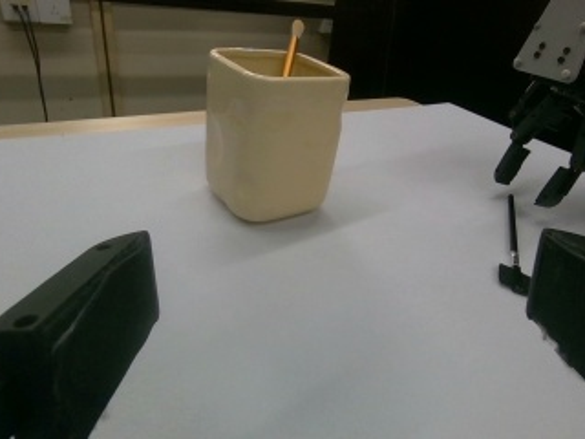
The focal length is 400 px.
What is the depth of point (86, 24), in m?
1.225
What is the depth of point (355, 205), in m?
0.343
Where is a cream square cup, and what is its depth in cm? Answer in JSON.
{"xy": [273, 114], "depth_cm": 24.7}
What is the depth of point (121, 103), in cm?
141.6
